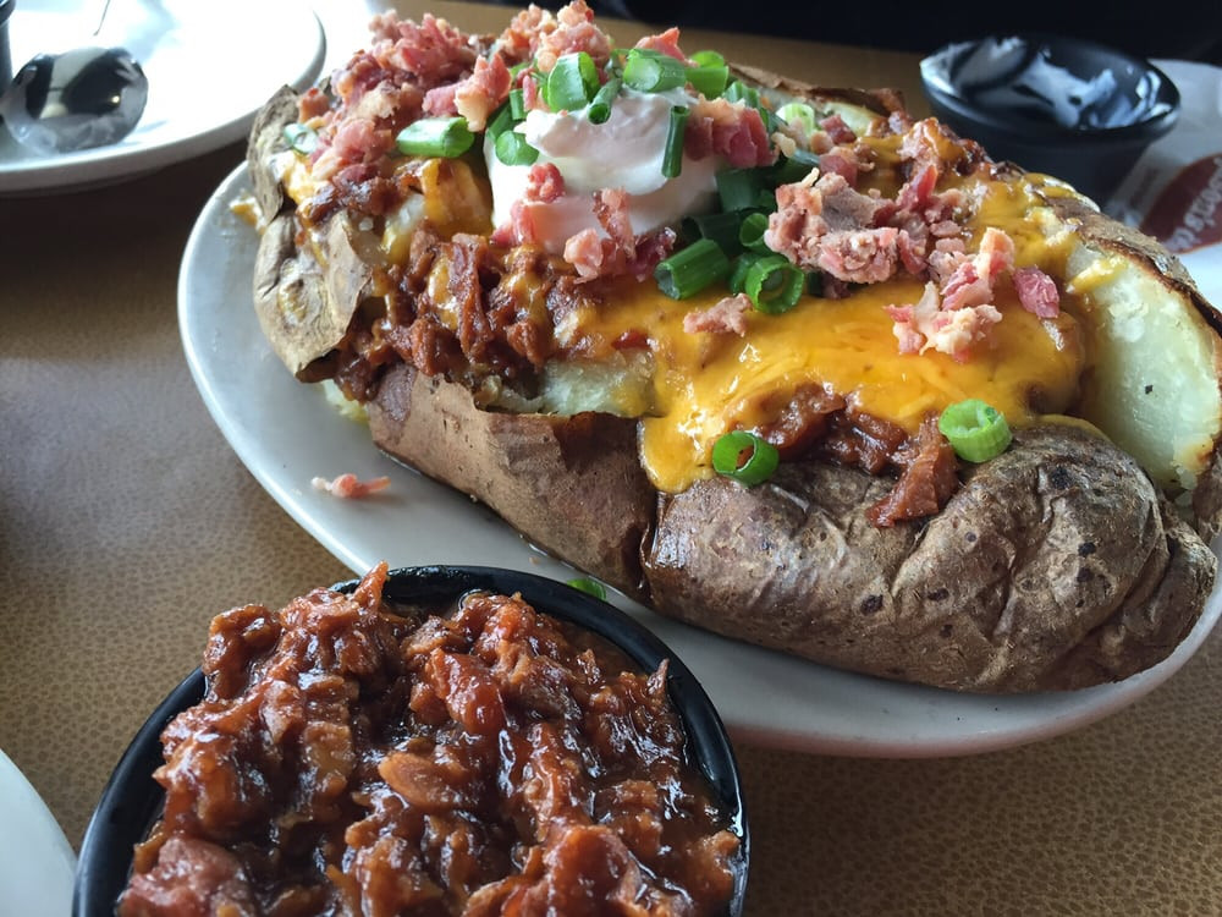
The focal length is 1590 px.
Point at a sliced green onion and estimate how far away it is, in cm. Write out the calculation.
Pixel: (975, 429)
Endpoints: (942, 413), (1007, 445)
Size in the image = sqrt((1007 - 942)^2 + (445 - 413)^2) = 72 px
Real size ≈ 1.1 cm
Depth = focal length * real size / size in the image = 1590 * 1.1 / 72 = 24.3 cm
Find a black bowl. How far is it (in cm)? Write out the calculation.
Pixel: (1052, 104)
Endpoints: (923, 77), (1170, 128)
Size in the image = sqrt((1170 - 923)^2 + (128 - 77)^2) = 252 px
Real size ≈ 6.1 cm
Depth = focal length * real size / size in the image = 1590 * 6.1 / 252 = 38.5 cm
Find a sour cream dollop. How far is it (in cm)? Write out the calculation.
Pixel: (604, 169)
Endpoints: (491, 184), (714, 157)
Size in the image = sqrt((714 - 491)^2 + (184 - 157)^2) = 225 px
Real size ≈ 3.7 cm
Depth = focal length * real size / size in the image = 1590 * 3.7 / 225 = 26.1 cm
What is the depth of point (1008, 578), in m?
0.231
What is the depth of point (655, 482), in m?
0.248
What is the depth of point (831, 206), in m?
0.262
